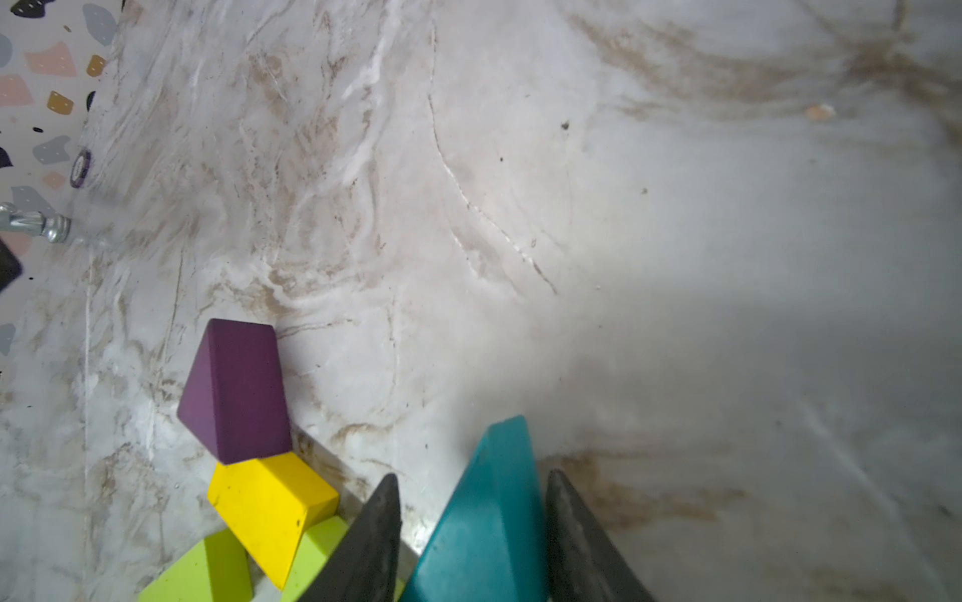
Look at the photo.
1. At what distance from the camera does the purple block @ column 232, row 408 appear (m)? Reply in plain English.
The distance between the lens and the purple block @ column 232, row 408 is 0.135 m.
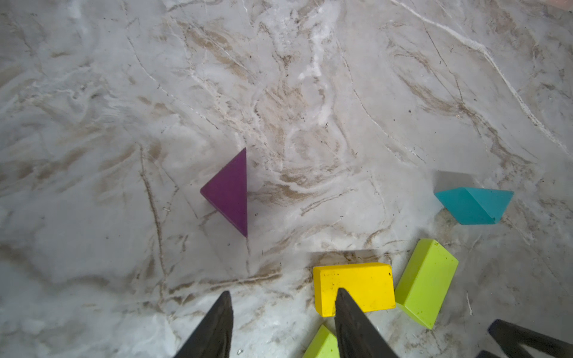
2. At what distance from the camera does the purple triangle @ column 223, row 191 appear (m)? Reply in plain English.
The distance between the lens and the purple triangle @ column 223, row 191 is 0.129 m.
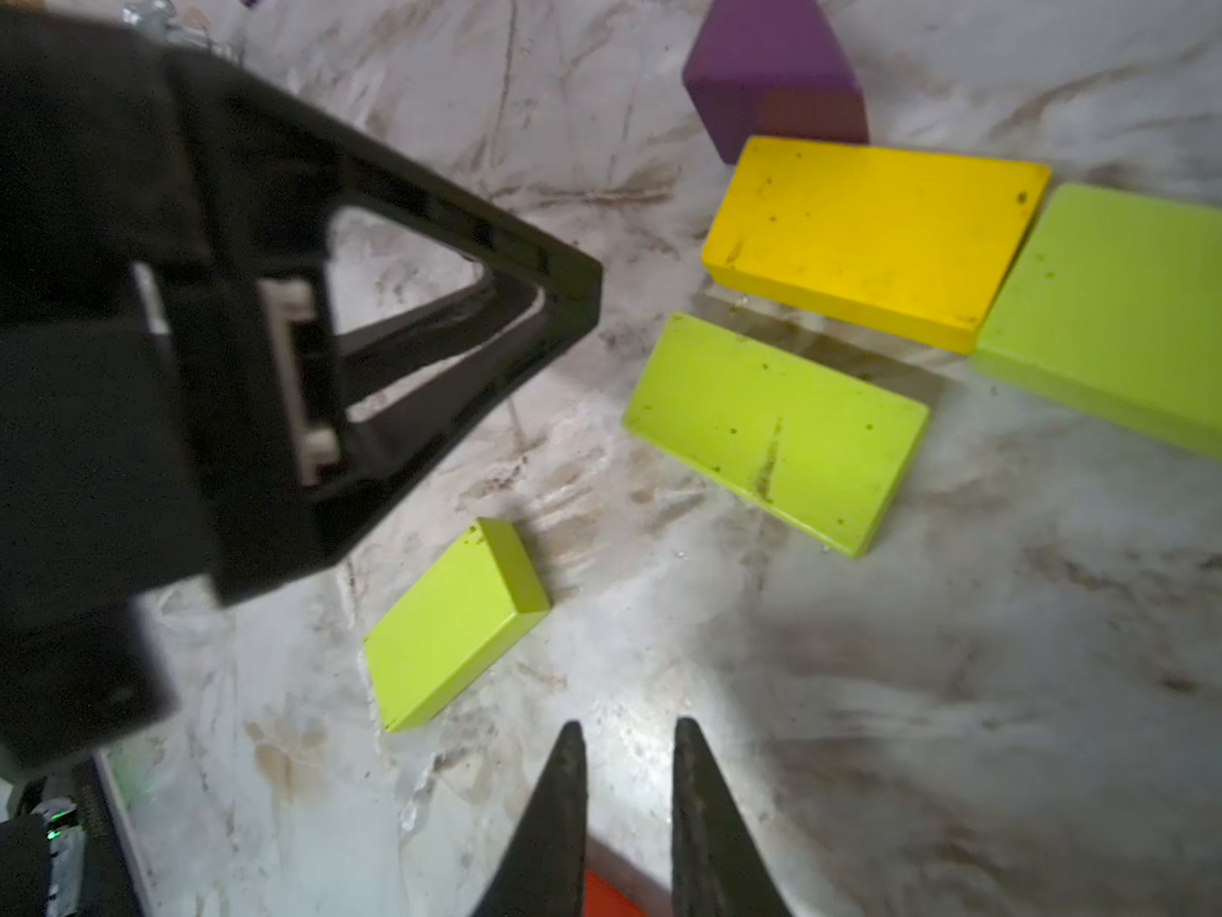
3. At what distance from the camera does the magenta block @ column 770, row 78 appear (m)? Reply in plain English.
The distance between the lens and the magenta block @ column 770, row 78 is 0.103 m.
